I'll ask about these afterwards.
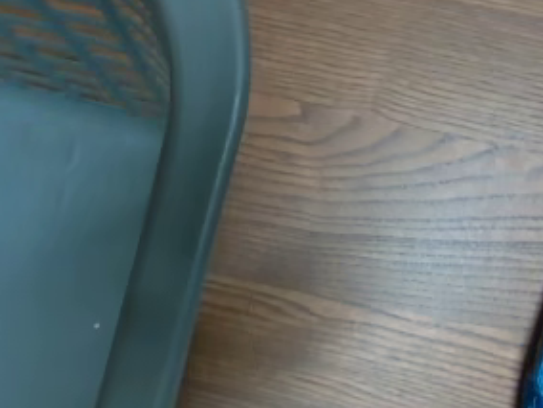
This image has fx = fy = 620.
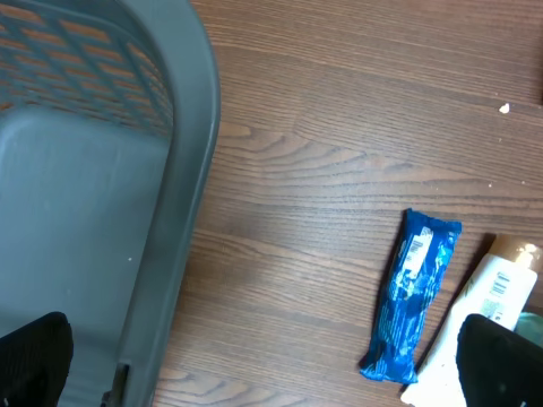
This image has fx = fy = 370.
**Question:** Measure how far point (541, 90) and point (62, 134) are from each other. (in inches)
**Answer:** 21.4in

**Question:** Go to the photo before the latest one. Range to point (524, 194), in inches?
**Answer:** 15.9in

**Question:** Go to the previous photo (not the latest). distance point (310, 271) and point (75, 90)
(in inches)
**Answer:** 7.2in

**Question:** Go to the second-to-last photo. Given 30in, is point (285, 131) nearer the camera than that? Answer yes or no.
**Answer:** yes

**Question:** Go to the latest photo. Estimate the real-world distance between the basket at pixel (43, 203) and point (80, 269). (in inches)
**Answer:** 3.4in

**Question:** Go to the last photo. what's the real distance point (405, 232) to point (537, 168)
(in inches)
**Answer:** 6.8in

